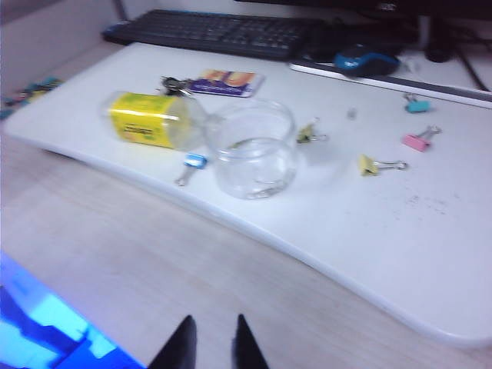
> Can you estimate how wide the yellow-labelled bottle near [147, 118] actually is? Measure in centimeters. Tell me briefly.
The width of the yellow-labelled bottle near [147, 118] is 6.8 centimeters.
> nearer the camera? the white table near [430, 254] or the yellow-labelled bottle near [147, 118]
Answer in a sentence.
Of the two, the white table near [430, 254] and the yellow-labelled bottle near [147, 118], the one nearest the camera is the white table.
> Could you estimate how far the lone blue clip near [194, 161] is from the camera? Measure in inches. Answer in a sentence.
The distance between the lens and the lone blue clip near [194, 161] is 17.0 inches.
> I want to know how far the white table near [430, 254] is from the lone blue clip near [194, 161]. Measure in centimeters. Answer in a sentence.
The estimated distance from the lone blue clip near [194, 161] to the white table near [430, 254] is 27.4 centimeters.
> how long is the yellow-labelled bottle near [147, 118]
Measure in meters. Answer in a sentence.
The estimate for the length of the yellow-labelled bottle near [147, 118] is 0.125 meters.
